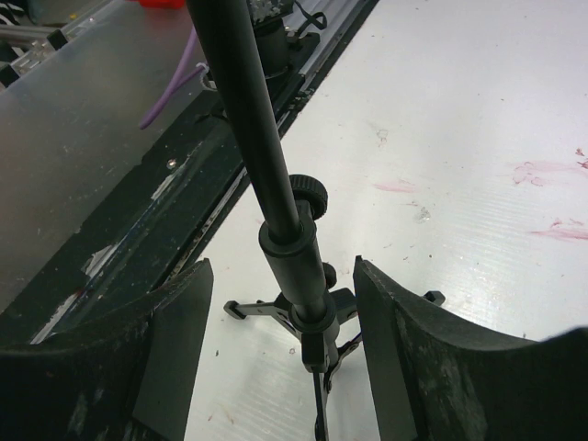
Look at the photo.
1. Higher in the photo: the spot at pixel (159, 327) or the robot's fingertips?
the robot's fingertips
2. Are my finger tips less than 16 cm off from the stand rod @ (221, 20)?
yes
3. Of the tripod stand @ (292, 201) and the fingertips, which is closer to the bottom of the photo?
the fingertips
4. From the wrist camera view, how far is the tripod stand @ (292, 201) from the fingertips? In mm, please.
~47 mm
